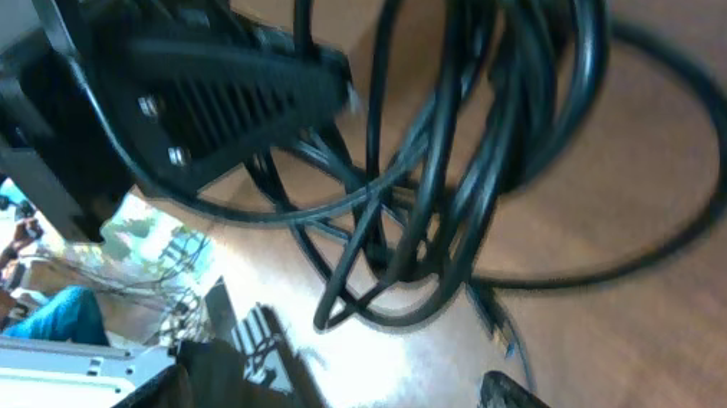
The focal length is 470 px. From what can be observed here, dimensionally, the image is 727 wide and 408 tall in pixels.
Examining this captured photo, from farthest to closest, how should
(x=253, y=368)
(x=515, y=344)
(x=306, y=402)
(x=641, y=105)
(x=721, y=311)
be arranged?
(x=253, y=368), (x=306, y=402), (x=641, y=105), (x=515, y=344), (x=721, y=311)

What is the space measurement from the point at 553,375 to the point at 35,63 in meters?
0.39

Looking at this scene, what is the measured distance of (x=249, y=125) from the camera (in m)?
0.16

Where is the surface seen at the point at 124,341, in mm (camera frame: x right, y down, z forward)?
(-1373, 787, 2566)

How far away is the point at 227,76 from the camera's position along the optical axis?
5.80 inches

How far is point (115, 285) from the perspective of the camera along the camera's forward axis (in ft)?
8.22

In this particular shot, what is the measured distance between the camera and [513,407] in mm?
76

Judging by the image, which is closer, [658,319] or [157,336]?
[658,319]

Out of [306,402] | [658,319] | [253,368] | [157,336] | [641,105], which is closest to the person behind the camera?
[658,319]

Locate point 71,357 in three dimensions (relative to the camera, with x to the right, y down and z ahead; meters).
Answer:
(-0.256, 0.134, 0.387)

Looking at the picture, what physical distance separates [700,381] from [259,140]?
329 millimetres

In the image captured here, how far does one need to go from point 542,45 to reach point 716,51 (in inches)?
17.66

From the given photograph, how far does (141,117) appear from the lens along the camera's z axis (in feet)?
0.50

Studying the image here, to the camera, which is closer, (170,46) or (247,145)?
(170,46)

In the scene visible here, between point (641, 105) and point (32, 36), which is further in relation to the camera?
point (641, 105)

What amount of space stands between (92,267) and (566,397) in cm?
271.2

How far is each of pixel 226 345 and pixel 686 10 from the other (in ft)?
1.83

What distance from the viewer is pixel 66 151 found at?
0.15 m

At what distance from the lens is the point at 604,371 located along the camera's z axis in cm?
35.1

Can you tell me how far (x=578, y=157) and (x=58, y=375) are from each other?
51.3cm

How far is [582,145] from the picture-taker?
470 millimetres

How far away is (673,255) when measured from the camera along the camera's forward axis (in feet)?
1.20

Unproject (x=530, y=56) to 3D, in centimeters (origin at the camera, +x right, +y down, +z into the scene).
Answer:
(3.3, -2.9, 9.5)
